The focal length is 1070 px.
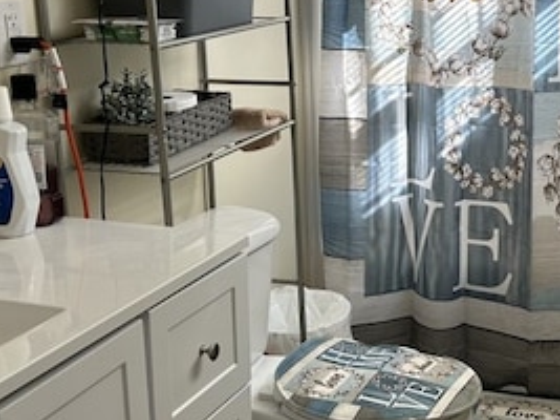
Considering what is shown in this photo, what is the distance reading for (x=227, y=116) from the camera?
2.39m

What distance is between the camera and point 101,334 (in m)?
1.56

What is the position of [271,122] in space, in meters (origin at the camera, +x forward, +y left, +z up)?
(2.43, 0.02, 0.20)

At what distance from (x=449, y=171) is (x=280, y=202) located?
0.50 meters

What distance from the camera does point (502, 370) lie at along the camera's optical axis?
319 cm

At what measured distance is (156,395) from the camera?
171cm

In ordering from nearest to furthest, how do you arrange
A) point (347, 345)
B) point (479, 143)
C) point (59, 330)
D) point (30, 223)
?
point (59, 330) → point (30, 223) → point (347, 345) → point (479, 143)

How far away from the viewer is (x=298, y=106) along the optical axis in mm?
3213

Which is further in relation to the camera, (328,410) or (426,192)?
(426,192)

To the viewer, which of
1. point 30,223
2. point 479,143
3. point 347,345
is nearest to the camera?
point 30,223

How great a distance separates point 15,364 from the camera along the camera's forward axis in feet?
4.65

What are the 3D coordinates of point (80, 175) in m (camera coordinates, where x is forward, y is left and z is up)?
(2.12, 0.38, 0.07)

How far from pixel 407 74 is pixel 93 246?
4.70ft

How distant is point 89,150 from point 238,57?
0.67m

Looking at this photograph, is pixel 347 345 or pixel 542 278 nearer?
pixel 347 345

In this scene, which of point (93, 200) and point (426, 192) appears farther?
point (426, 192)

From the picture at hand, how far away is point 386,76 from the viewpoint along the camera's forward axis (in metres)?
3.06

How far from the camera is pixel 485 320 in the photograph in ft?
10.4

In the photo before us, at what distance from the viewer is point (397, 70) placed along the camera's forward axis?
10.0 ft

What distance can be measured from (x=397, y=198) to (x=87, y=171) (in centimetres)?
123

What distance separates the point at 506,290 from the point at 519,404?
331 mm

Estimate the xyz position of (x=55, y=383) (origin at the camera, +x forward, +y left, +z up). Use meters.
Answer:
(1.48, 0.29, -0.23)

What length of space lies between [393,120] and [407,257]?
1.39 feet
